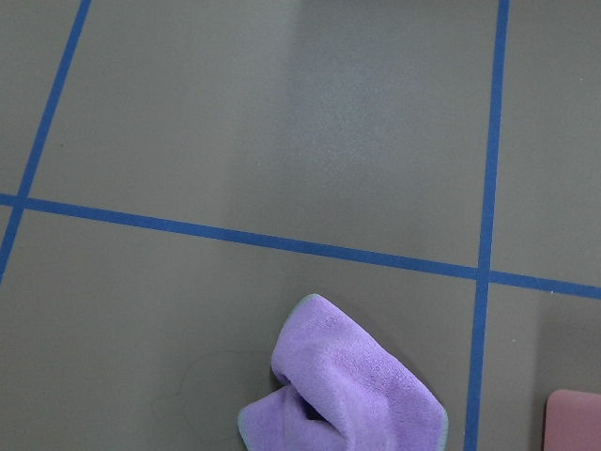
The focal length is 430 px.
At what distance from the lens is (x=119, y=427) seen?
1.104ft

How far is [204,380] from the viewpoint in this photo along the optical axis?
13.53 inches

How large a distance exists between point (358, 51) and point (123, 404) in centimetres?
36.4

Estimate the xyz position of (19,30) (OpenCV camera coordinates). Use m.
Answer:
(-0.270, -0.185, 0.412)

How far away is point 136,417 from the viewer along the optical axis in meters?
0.338

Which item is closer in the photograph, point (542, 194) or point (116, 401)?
point (116, 401)

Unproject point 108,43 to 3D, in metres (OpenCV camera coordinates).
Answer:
(-0.182, -0.170, 0.408)

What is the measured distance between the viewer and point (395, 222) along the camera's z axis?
0.368 metres

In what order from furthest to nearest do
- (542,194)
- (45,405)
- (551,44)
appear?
1. (551,44)
2. (542,194)
3. (45,405)

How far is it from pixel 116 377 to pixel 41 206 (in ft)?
0.527

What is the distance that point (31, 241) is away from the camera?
36.8 cm

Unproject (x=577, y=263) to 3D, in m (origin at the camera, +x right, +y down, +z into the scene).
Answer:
(0.229, 0.033, 0.359)

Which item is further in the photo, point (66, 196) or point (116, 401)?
point (66, 196)

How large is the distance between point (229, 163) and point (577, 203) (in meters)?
0.301

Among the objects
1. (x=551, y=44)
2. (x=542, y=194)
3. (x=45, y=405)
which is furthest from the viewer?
(x=551, y=44)

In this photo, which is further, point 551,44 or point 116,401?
point 551,44

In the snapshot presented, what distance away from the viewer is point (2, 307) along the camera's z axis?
14.04 inches

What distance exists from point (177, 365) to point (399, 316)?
18.3cm

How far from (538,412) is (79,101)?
46.8 centimetres

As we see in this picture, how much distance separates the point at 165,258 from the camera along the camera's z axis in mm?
364

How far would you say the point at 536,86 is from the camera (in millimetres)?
394

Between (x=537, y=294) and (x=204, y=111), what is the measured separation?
0.325 meters

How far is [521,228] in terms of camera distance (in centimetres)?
36.6
